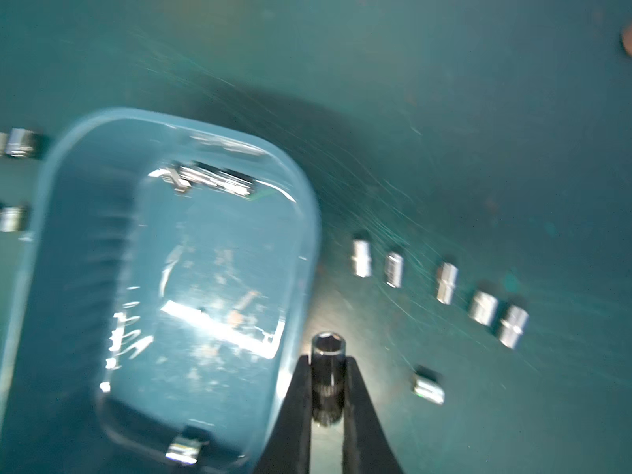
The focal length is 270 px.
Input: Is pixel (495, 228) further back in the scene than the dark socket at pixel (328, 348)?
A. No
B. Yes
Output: B
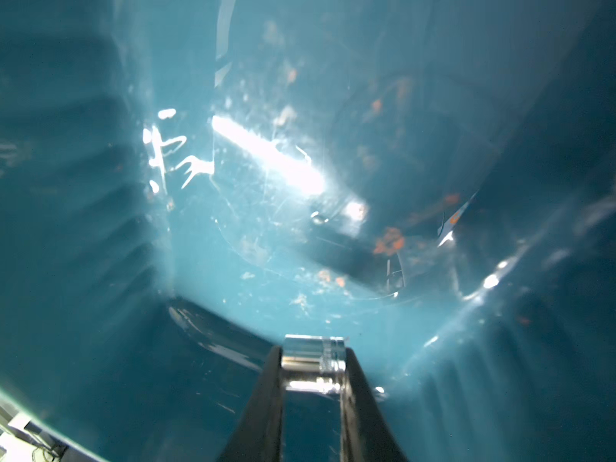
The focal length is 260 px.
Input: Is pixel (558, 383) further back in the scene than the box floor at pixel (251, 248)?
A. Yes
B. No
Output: B
